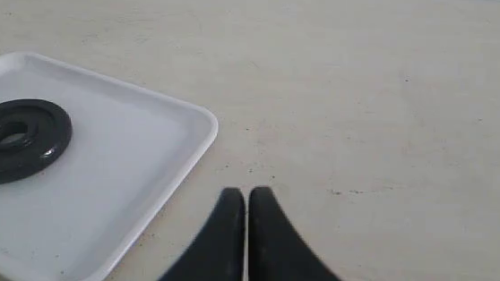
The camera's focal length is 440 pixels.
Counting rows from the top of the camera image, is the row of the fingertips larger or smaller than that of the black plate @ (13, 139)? Larger.
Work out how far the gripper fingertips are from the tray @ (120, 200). 240 millimetres.
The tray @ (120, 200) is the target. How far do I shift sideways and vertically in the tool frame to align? Left: 97 millimetres, down: 116 millimetres.
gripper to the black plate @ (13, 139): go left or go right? Left.
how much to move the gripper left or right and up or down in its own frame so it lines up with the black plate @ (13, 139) Left: 197 millimetres, down: 90 millimetres.
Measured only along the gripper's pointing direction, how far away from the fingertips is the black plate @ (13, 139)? 239 millimetres.
